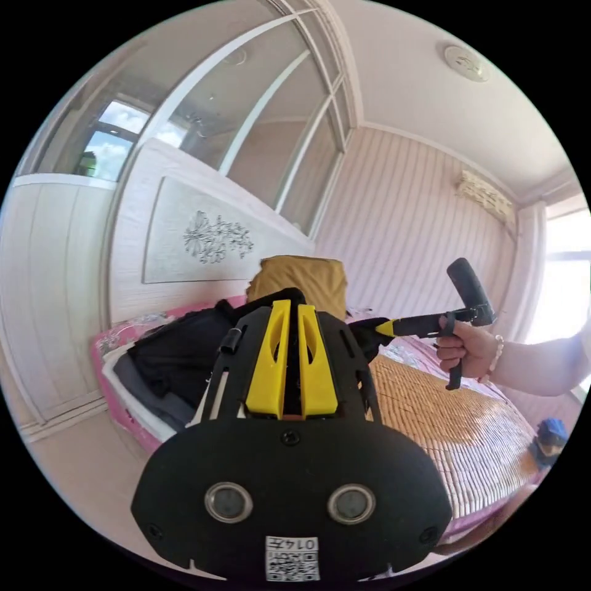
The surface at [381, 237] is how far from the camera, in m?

Roughly 2.222 m

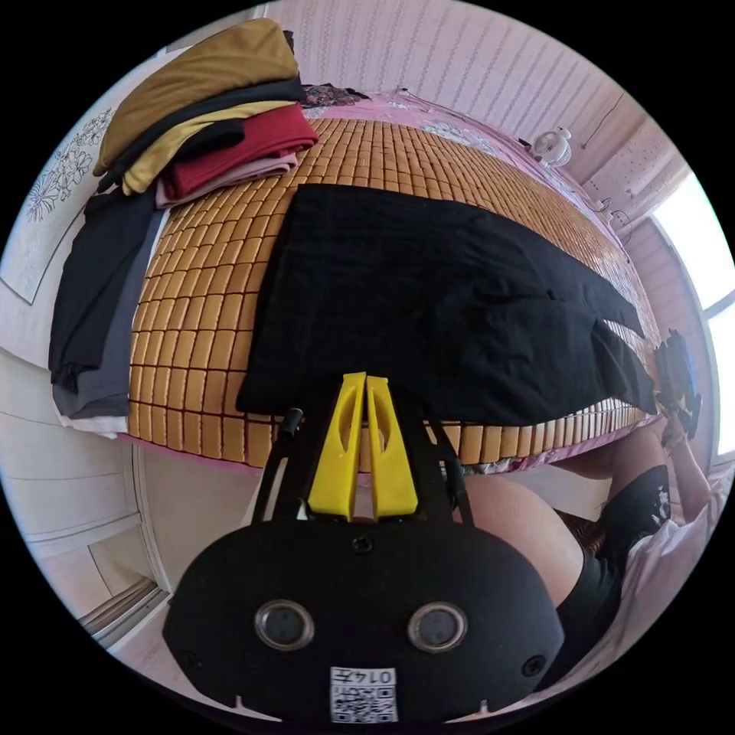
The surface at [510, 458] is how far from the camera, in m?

Roughly 0.233 m

